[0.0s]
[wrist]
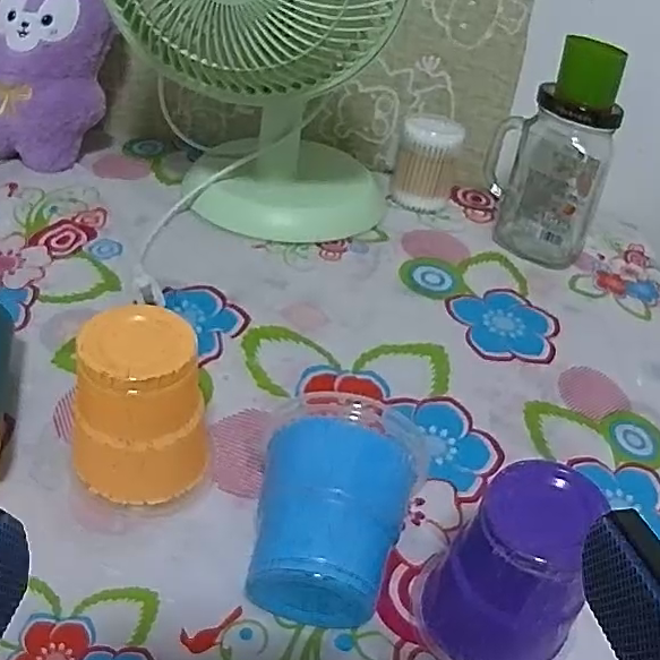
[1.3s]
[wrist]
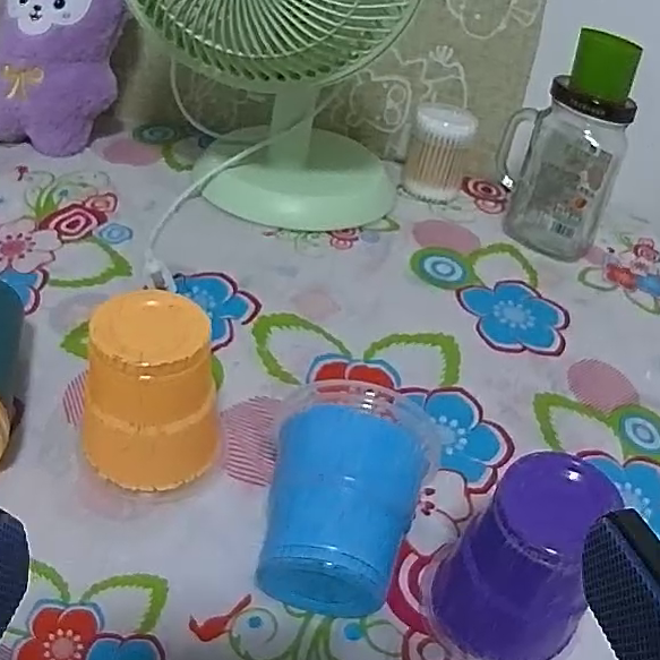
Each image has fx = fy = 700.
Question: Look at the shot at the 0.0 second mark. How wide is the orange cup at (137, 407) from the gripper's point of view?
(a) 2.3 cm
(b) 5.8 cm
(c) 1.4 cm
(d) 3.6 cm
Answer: (b)

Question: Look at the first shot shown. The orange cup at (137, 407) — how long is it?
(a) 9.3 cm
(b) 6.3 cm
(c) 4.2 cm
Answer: (a)

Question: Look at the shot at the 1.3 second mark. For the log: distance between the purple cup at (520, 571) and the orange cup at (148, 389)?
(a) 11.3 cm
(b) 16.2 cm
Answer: (b)

